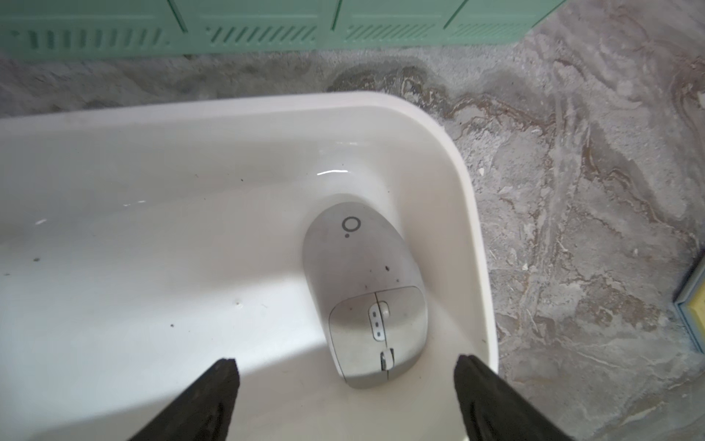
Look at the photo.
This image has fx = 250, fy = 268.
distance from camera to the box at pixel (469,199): 4 in
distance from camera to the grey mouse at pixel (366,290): 5 in
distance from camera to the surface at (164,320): 5 in
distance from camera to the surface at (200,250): 6 in
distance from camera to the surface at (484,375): 3 in
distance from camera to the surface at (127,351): 5 in
